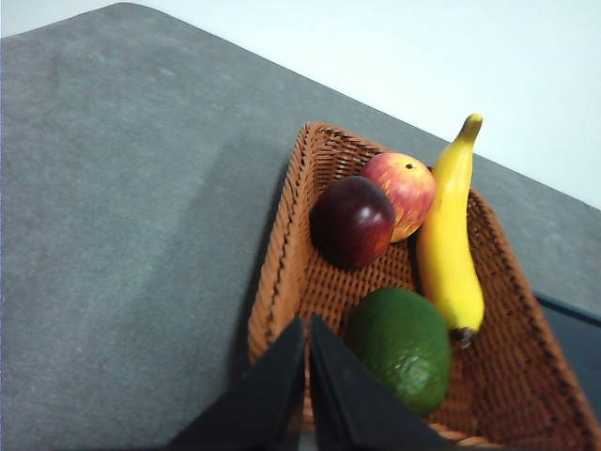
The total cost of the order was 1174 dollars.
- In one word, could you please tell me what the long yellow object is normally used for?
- Eating
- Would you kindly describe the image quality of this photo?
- The photo looks somewhat soft and low in resolution.
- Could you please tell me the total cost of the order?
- 1174 dollars
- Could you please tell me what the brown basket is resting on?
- A grey surface
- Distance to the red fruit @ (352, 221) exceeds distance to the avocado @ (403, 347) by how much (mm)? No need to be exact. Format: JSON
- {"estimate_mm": 82}
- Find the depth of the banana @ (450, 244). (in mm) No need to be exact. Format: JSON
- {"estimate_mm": 346}
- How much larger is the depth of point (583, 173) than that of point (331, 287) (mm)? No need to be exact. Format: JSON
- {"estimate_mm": 460}
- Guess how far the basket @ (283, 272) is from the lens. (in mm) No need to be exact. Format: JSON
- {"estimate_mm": 220}
